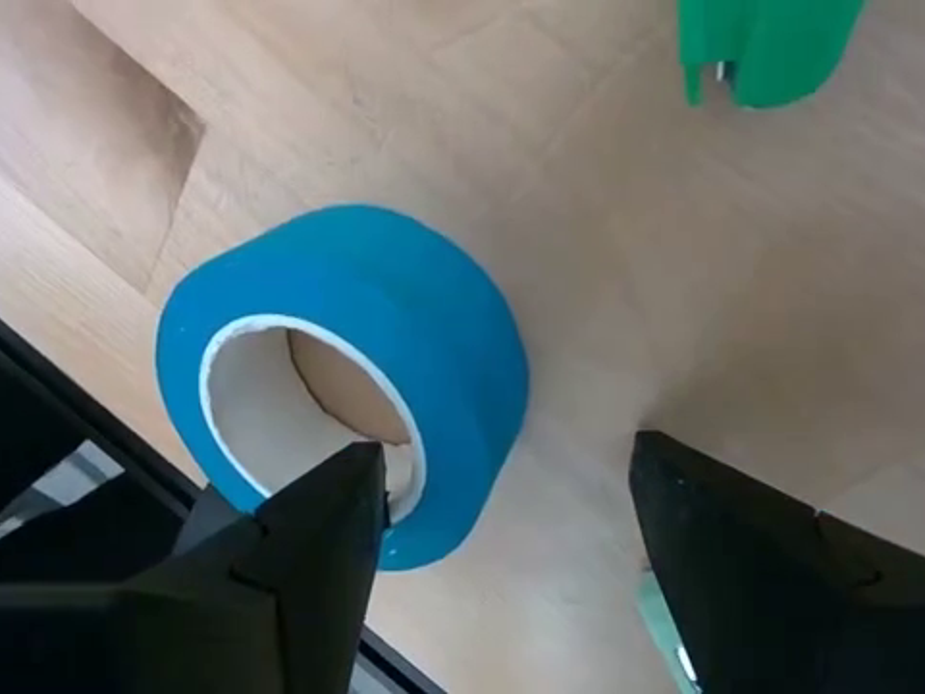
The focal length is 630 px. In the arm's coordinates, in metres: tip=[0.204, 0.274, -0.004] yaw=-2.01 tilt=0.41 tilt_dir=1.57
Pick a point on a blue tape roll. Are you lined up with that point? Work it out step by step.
Blue tape roll: pixel (342, 376)
Going straight down, the gripper lands at: (508, 457)
Gap right in the picture ≈ -0.037 m
Gap up in the picture ≈ 0.005 m
Picture right, in the arm's axes = (cos(yaw), sin(yaw)) = (cos(-2.01), sin(-2.01)) = (-0.425, -0.905)
Picture up, in the arm's axes = (-sin(yaw), cos(yaw)) = (0.905, -0.425)
Move = gap right * picture right + gap up * picture up = -0.037 * (-0.425, -0.905) + 0.005 * (0.905, -0.425) = (0.020, 0.031) m
Goal = tip + move = (0.204, 0.274) + (0.020, 0.031) = (0.224, 0.305) m
Distance to move = sqrt(0.020^2 + 0.031^2) = 0.037 m
Lined up (within 0.02 m)? 0.037 >= 0.02, so no
